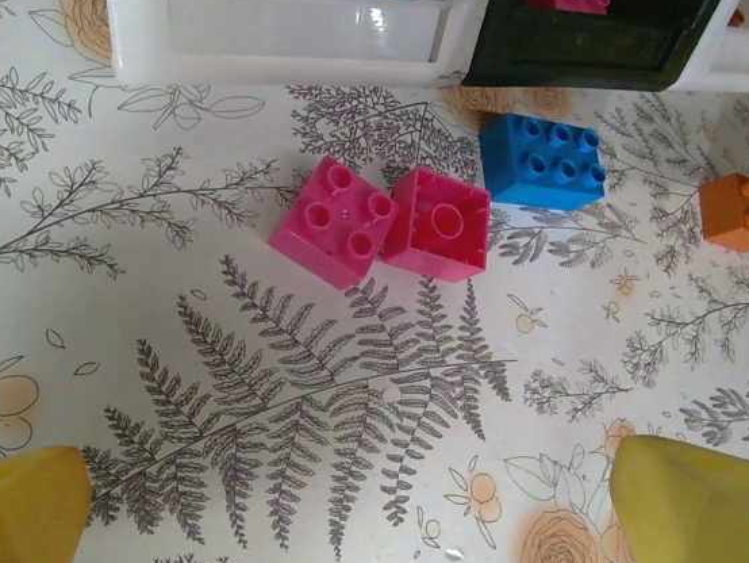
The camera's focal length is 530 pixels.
right shift needed to reach the blue brick at pixel column 540, row 163?
yep
How far is the fingertip position from the orange brick at pixel column 734, row 199 in m?
around 0.272 m
what move, relative to the hand itself, reaches the small magenta-pink lego brick at pixel column 338, row 223
Answer in m.
0.002 m left, then 0.012 m up, then 0.092 m forward
Looking at the wrist camera feed, what's the up/down separation between the blue brick at pixel column 540, row 163 and the gripper's pointing line in m?
0.021 m up
Question for the scene: gripper goes 0.06 m ahead in its facing direction — is the blue brick at pixel column 540, row 163 still beyond it?
yep
